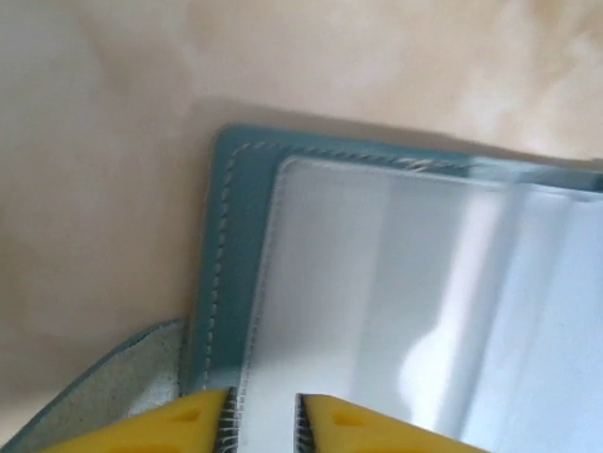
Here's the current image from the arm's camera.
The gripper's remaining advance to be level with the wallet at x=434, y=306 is 0.025 metres.
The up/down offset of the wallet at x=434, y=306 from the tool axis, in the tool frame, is 0.008 metres up.
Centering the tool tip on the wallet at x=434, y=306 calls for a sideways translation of 0.038 metres to the right.
